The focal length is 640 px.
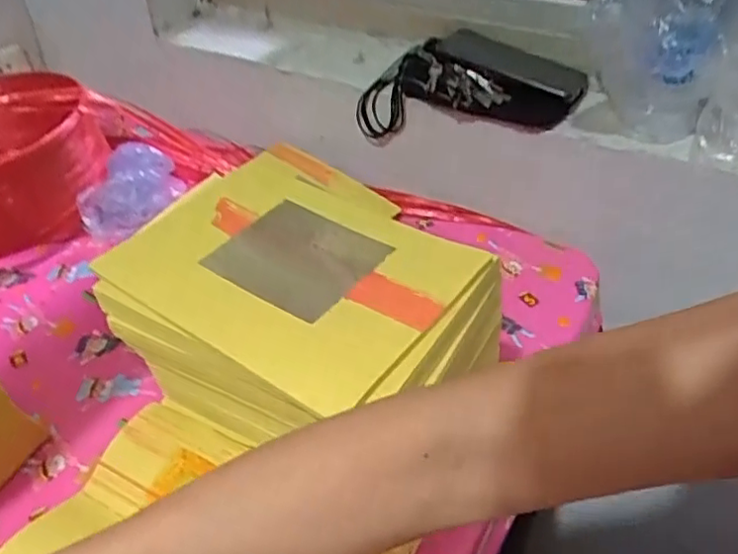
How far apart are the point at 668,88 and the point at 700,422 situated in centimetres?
48.2

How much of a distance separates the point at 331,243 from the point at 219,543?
253mm

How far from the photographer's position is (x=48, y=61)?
3.900ft

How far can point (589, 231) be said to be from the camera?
0.773m

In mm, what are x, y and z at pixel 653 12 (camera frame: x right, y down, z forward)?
(272, -254, 610)

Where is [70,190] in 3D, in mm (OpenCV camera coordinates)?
(-381, -111, 814)

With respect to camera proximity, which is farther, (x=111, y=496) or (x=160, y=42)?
(x=160, y=42)

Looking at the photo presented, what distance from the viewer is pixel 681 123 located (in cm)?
63.7

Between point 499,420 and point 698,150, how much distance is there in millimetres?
479

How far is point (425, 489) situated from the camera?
27.7 centimetres

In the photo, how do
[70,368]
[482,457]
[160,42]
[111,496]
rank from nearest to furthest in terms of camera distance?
[482,457] → [111,496] → [70,368] → [160,42]

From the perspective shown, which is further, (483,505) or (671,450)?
(483,505)

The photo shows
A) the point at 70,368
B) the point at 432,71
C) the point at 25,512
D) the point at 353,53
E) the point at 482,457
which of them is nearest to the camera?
the point at 482,457

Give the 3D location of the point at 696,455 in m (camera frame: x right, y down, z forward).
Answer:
(0.125, 0.068, 0.242)

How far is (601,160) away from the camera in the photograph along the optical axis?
0.678m

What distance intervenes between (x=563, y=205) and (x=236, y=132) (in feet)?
2.019

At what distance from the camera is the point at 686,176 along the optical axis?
0.648 meters

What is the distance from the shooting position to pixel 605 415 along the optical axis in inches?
9.42

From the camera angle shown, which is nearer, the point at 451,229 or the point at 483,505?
the point at 483,505

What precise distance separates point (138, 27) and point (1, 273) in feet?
1.554

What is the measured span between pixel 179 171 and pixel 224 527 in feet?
2.406

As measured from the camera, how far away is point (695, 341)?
0.229 meters

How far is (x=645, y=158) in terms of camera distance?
0.648 metres
